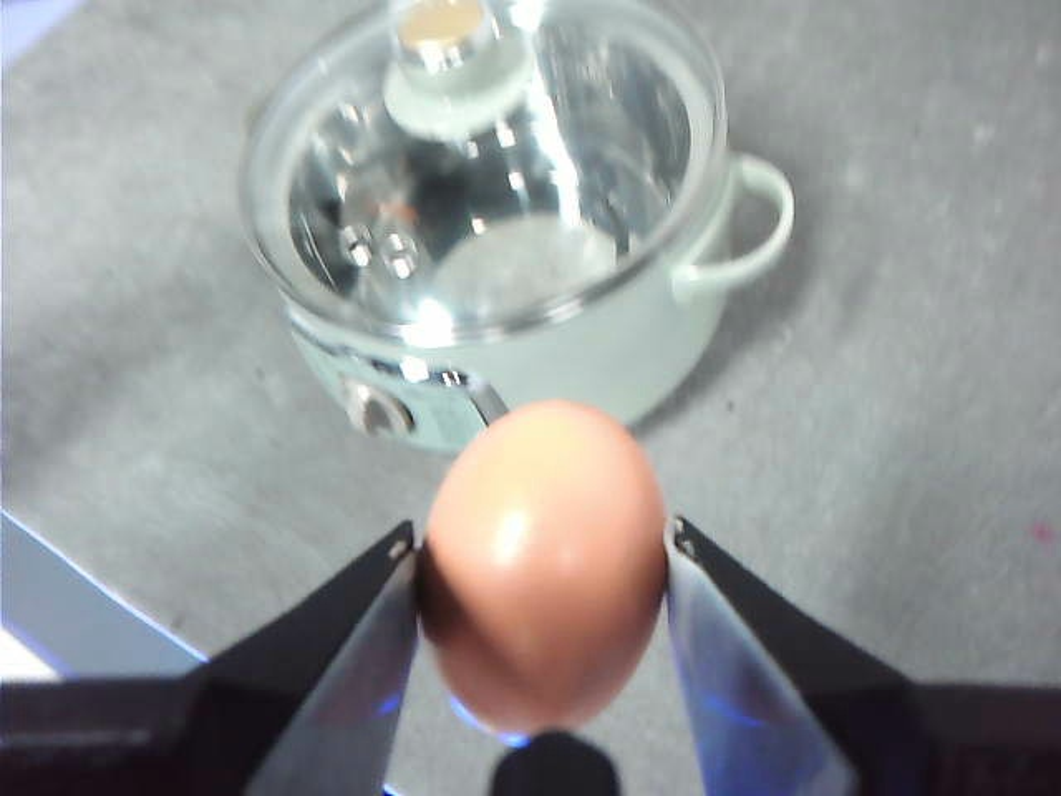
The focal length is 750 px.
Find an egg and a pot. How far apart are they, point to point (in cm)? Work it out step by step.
Egg: at (541, 561), depth ≈ 10.9 cm
Pot: at (564, 357), depth ≈ 32.7 cm
Offset across the image ≈ 4.2 cm
Depth offset = 32.7 - 10.9 = 21.8 cm
Total distance = sqrt(offset across the image^2 + depth offset^2) = sqrt(4.2^2 + 21.8^2) = 22.2 cm
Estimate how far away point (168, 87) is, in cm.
66.6
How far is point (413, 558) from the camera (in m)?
0.115
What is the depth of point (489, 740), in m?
0.360
